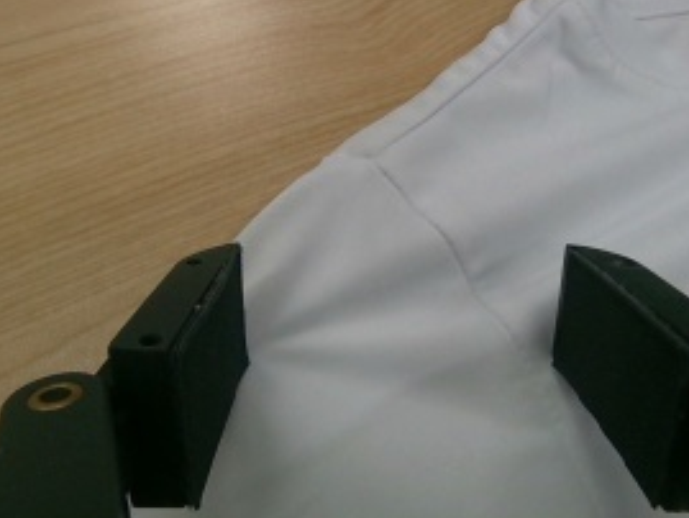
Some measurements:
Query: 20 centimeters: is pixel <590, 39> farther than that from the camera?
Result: no
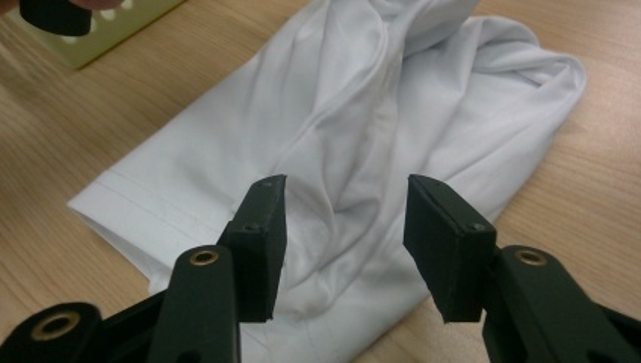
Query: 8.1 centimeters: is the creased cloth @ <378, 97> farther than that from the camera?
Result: yes
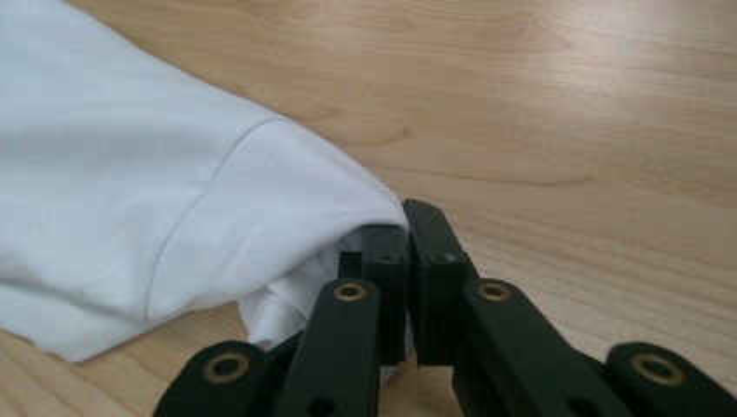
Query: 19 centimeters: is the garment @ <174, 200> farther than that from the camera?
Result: no
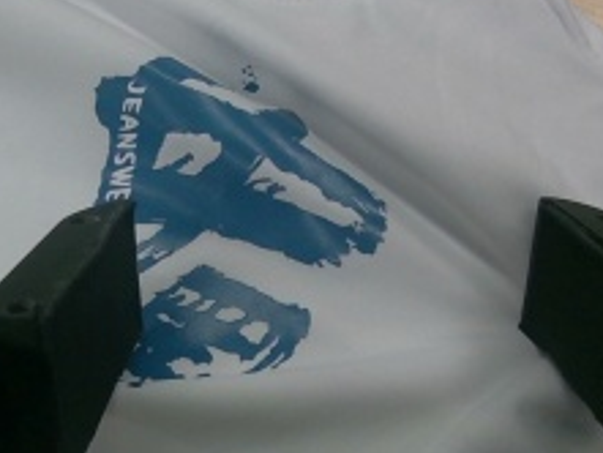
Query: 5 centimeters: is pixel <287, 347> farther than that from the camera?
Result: yes
